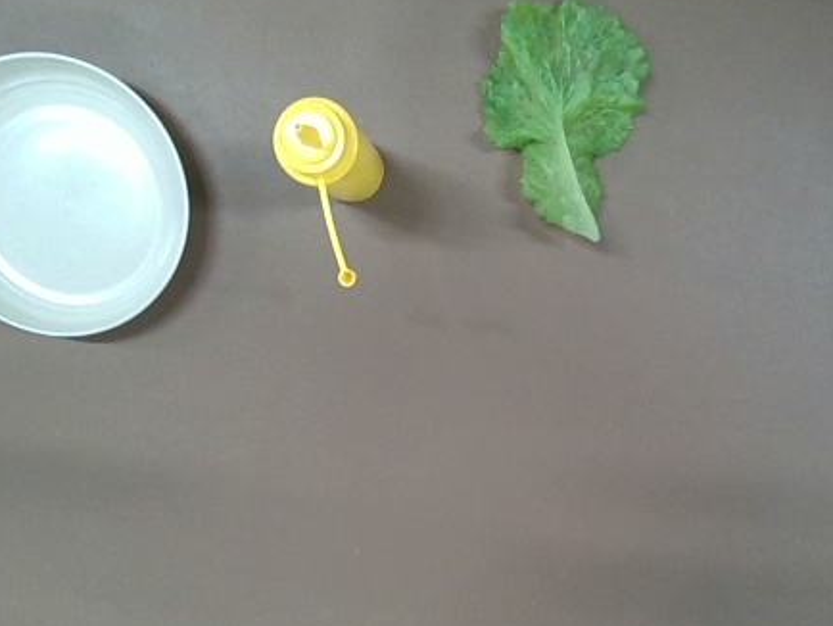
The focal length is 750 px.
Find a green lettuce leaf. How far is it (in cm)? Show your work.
Position in the image: (567, 77)
Edges: (528, 196), (592, 7)
Span in the image = sqrt((592 - 528)^2 + (196 - 7)^2) = 200 px
Actual span ≈ 14.0 cm
Distance = focal length * actual span / span in the image = 750 * 14.0 / 200 = 52.5 cm
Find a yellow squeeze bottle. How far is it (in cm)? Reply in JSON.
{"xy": [323, 150], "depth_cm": 40.6}
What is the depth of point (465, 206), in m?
0.559
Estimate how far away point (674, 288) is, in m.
0.569
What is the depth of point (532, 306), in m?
0.573
